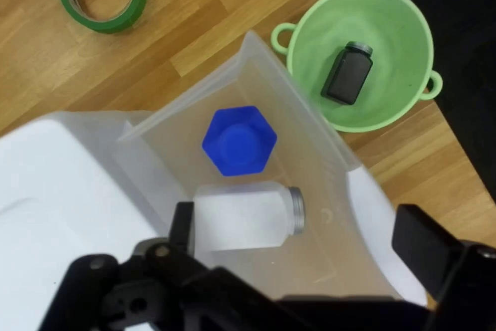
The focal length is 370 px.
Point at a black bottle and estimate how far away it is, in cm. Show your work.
Position in the image: (349, 75)
Opposite edges: (336, 101), (362, 44)
Size in the image = √((362 - 336)² + (101 - 44)²) = 63 px
Actual size ≈ 7.0 cm
Distance = focal length · actual size / size in the image = 370 · 7.0 / 63 = 41.1 cm
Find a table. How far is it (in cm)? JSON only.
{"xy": [16, 73], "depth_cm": 47.5}
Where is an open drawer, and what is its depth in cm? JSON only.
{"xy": [317, 259], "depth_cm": 26.4}
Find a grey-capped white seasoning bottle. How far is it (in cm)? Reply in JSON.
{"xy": [240, 217], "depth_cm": 21.9}
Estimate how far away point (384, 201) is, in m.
0.186
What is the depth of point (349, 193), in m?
0.188
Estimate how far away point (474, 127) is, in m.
1.234
